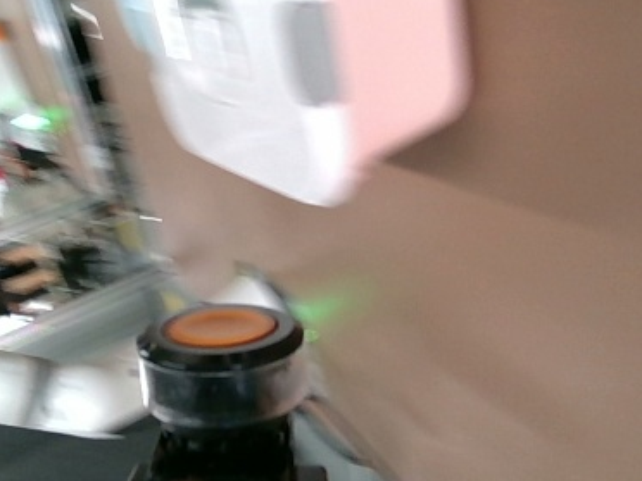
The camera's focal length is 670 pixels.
The depth of the spot at pixel (563,450) minus the depth of the box at (292,21) comes out to 16.7 cm.
The switch at (225,364) sits 12.8 cm from the camera.
A string stretched from the switch at (225,364) to the spot at pixel (187,278) would measure 147.4 cm.
From the lens, the spot at pixel (375,442) is about 96.7 cm away.
The camera's distance to the spot at pixel (442,287) comes out to 67.1 cm.
Along the camera's viewing axis, the spot at pixel (494,123) is 52.6 cm out.
The spot at pixel (187,278) appears at a camera distance of 157.0 cm.
The Euclidean distance from the spot at pixel (442,287) to the box at (292,21) measures 33.2 cm.
